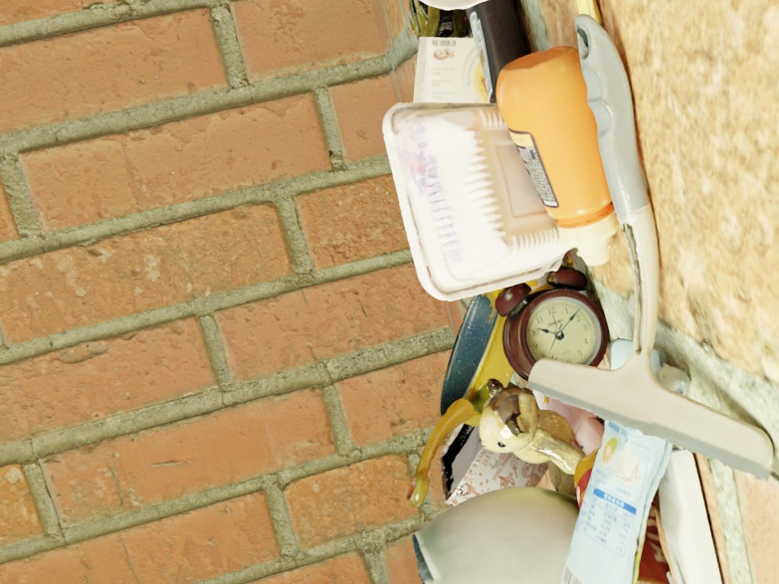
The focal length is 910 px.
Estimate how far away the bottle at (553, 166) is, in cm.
61.0
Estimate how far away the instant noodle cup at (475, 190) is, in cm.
64.9
